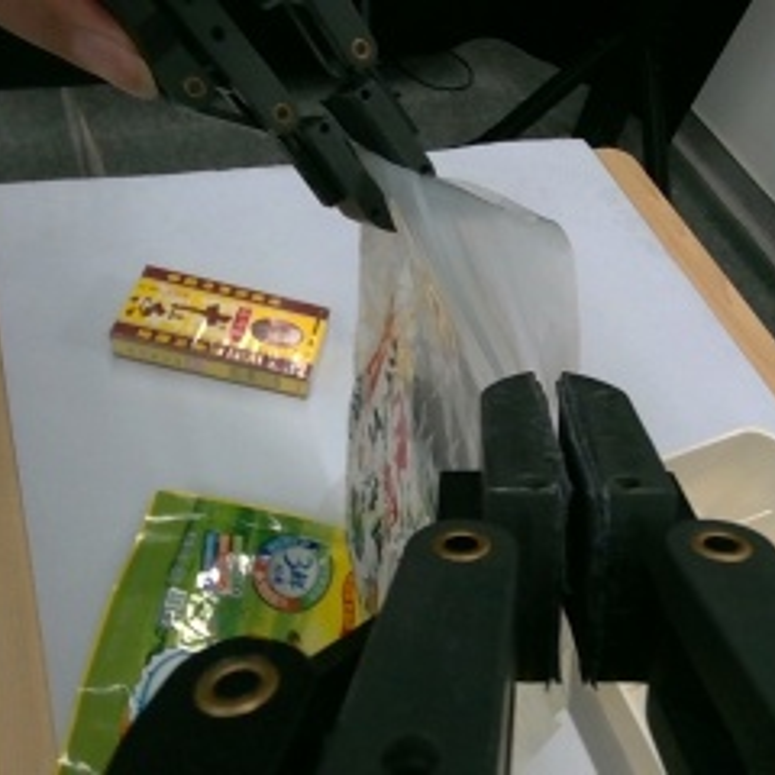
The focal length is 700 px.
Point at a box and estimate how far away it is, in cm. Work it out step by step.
Pixel: (217, 330)
Edge pixels: (120, 306), (318, 352)
Apparent span = √((318 − 120)² + (352 − 306)²) = 203 px
Actual span ≈ 12.2 cm
Distance from the camera = focal length × actual span ÷ apparent span = 700 × 12.2 ÷ 203 = 42.1 cm
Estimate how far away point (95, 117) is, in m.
1.414
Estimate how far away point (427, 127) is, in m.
1.629
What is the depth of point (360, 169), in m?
0.202
